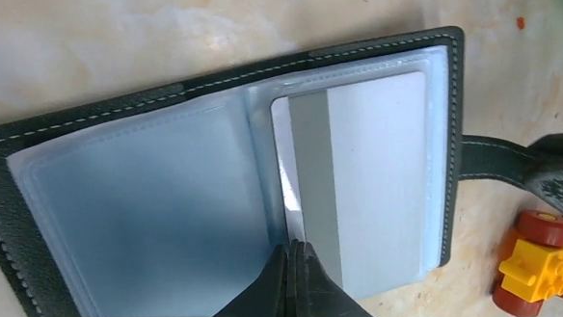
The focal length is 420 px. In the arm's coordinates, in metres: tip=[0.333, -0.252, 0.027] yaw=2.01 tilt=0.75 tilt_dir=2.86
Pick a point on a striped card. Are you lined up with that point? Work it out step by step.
Striped card: at (371, 179)
Where the gripper would land if lowered straight down: (278, 240)
Error right in the image ~ 0.028 m
Error up in the image ~ 0.024 m
Image right, in the arm's axes = (cos(yaw), sin(yaw)) = (cos(2.01), sin(2.01)) = (-0.425, 0.905)
Image up, in the arm's axes = (-sin(yaw), cos(yaw)) = (-0.905, -0.425)
Move = error right * image right + error up * image up = 0.028 * (-0.425, 0.905) + 0.024 * (-0.905, -0.425) = (-0.034, 0.015) m
New position = tip + move = (0.333, -0.252) + (-0.034, 0.015) = (0.299, -0.237) m
Distance to move = sqrt((-0.034)**2 + 0.015**2) = 0.037 m
Lined up (within 0.02 m)? 0.037 >= 0.02, so no
